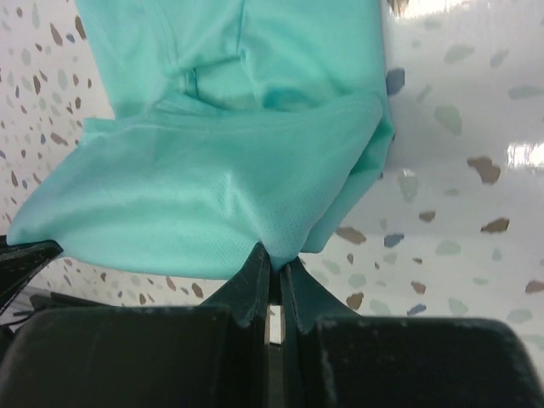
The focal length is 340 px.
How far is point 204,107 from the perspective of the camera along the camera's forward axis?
0.246 m

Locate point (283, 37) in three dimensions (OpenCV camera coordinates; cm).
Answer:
(0.3, -10.7, 20.7)

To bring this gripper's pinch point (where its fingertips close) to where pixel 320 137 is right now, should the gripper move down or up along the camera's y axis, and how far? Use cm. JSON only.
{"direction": "up", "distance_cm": 5.8}

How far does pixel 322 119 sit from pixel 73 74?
27.7 centimetres

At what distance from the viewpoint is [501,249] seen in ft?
0.662

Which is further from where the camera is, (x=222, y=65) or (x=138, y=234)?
(x=222, y=65)

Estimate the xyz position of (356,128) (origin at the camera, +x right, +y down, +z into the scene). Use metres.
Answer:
(0.041, -0.043, 0.177)

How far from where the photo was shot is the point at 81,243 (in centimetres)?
22.5

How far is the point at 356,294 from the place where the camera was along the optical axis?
0.265m

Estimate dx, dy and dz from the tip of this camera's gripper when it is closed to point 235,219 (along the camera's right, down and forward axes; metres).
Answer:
(-0.018, -0.013, 0.001)

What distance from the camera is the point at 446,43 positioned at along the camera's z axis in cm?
17.6

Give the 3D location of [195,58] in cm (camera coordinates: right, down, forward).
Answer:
(-5.9, -10.8, 23.7)

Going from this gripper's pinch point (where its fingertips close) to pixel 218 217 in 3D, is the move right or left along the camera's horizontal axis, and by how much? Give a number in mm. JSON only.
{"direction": "left", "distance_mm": 27}

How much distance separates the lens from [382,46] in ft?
0.621

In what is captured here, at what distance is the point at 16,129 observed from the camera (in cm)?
41.6

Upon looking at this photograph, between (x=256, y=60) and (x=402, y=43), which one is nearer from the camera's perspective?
(x=402, y=43)

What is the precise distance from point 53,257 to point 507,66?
12.09 inches

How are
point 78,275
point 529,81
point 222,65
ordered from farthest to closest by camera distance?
point 78,275, point 222,65, point 529,81

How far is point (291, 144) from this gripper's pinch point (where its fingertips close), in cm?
7.0

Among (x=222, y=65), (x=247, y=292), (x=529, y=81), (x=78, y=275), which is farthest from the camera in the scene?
(x=78, y=275)

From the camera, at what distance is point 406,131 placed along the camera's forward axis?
0.663 ft

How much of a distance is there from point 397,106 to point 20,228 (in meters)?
0.256

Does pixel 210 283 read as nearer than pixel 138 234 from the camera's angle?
No

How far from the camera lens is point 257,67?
21.9 cm

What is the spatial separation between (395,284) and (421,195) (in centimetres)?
7.2

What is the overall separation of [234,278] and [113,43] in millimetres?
270

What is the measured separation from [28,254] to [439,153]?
0.905 feet
